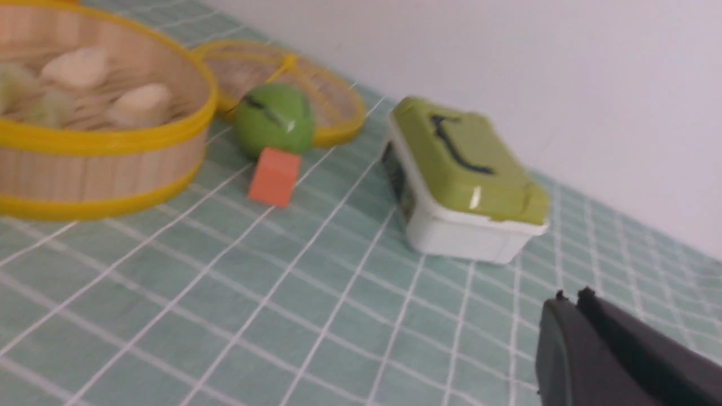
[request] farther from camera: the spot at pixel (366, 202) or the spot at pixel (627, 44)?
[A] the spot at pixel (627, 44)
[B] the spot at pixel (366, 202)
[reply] [A] the spot at pixel (627, 44)
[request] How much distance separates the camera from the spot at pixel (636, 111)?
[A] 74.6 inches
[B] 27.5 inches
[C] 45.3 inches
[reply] [B] 27.5 inches
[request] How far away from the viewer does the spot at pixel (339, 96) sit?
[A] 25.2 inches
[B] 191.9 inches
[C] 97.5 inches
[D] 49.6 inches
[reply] [A] 25.2 inches
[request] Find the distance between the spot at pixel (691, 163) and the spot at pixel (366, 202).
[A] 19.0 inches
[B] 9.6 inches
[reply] [A] 19.0 inches
